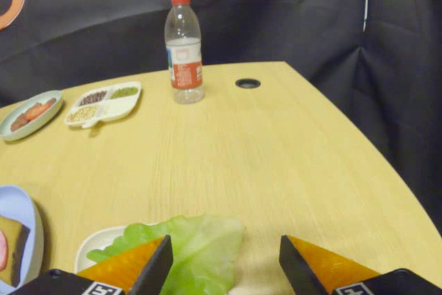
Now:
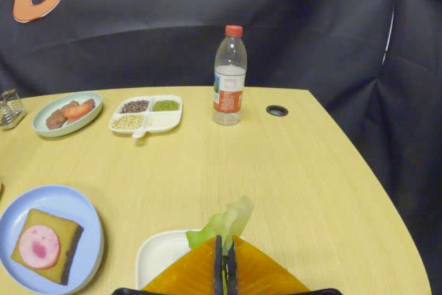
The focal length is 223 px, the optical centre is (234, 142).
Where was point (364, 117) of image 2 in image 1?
[352, 88]
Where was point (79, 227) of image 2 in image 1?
[23, 227]
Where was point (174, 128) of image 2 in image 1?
[129, 114]
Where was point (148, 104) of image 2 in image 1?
[106, 94]
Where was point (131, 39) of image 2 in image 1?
[93, 34]
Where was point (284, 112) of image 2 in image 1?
[256, 85]
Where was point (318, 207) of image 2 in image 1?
[303, 187]
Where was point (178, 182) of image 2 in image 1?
[127, 170]
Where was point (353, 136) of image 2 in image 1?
[343, 112]
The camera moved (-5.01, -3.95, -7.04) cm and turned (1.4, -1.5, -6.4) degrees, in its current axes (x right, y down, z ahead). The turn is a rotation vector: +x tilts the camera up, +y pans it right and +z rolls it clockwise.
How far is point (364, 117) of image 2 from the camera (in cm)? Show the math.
In image 1: (352, 88)
Lens distortion: too large to triangulate
Depth ≈ 82.3 cm
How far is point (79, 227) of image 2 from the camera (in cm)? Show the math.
In image 1: (23, 227)
Lens distortion: too large to triangulate
Depth ≈ 22.2 cm
